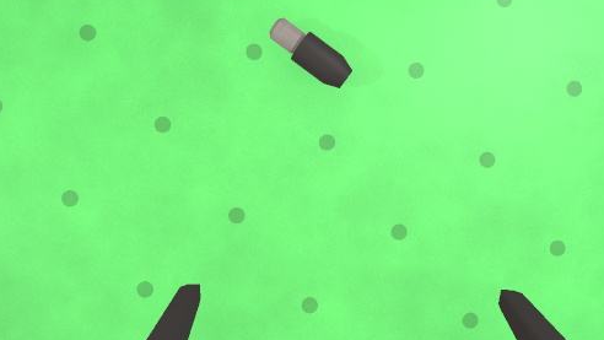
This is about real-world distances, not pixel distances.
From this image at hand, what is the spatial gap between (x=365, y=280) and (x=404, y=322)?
2.6 cm

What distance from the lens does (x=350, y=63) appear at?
212mm

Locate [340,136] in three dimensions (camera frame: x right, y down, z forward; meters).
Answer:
(0.017, -0.015, 0.212)

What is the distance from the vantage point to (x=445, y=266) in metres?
0.21

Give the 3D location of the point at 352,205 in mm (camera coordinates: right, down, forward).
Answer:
(23, 16, 213)

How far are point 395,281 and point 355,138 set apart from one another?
6.7cm

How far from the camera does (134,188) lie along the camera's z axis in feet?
0.69

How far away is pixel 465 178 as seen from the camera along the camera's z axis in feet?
0.70

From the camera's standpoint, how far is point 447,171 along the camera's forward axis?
8.41 inches

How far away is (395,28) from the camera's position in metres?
0.21

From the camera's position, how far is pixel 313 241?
212 millimetres

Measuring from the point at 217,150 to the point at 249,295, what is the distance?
66 millimetres

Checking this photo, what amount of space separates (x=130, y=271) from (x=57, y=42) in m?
0.11

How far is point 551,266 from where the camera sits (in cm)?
21.5
